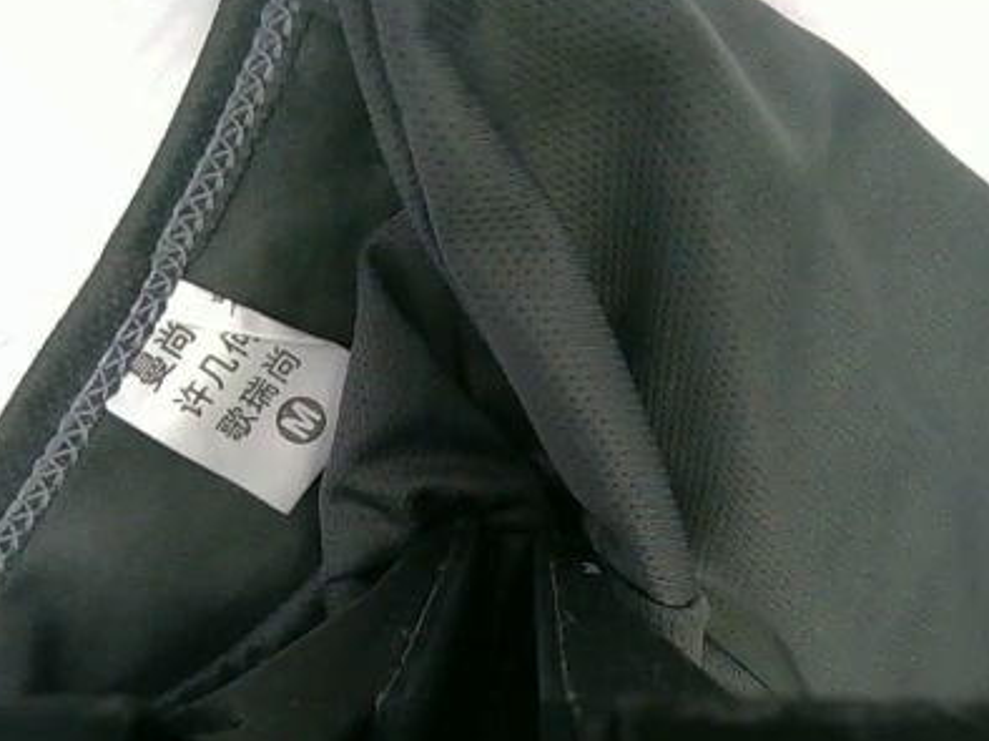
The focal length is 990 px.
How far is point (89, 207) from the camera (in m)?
0.13
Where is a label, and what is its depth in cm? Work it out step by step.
Position in the image: (224, 400)
Edges: (149, 337), (330, 441)
Apparent size = sqrt((330 - 149)**2 + (441 - 337)**2) = 209 px
Physical size ~ 2.8 cm
Depth = focal length * physical size / apparent size = 990 * 2.8 / 209 = 13.3 cm
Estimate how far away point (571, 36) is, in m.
0.12
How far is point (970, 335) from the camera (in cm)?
17.4
